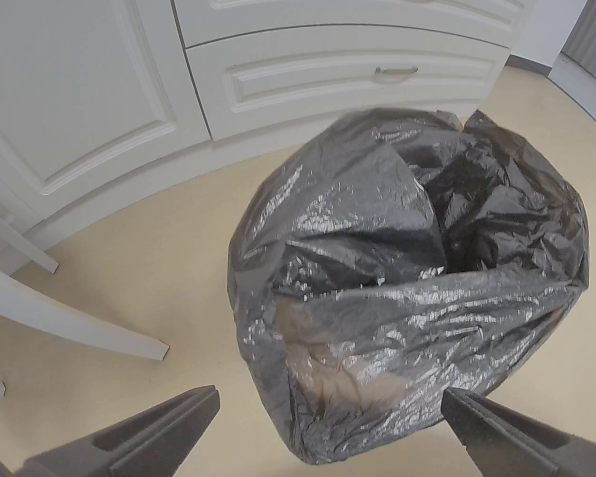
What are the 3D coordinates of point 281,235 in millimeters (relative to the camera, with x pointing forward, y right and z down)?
(124, -9, -2)

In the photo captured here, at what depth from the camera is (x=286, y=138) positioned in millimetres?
538

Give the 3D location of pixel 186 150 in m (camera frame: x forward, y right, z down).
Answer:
(0.463, -0.221, -0.176)

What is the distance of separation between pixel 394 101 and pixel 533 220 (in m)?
0.508

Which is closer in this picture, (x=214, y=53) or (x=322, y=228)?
(x=322, y=228)

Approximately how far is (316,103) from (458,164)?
1.239 feet

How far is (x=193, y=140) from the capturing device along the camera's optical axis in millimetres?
449

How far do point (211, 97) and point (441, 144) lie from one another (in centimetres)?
38.0

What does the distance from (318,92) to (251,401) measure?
55.4 centimetres

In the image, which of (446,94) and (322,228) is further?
(446,94)

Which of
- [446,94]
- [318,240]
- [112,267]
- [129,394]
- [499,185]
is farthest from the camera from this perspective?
[446,94]

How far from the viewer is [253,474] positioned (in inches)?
9.71

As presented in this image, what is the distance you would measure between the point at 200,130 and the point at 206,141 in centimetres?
3.2

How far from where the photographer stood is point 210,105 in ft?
1.333

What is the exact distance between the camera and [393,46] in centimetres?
41.0

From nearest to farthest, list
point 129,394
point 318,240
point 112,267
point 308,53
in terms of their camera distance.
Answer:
point 318,240
point 129,394
point 308,53
point 112,267

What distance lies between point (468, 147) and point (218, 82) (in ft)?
1.269

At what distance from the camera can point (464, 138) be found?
7.51 inches

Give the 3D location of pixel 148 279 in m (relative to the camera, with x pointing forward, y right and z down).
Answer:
(0.413, -0.273, 0.067)

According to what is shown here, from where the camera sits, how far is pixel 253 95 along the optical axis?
0.425m

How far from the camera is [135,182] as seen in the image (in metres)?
0.468

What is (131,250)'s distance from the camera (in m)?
0.447

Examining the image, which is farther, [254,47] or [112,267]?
[112,267]
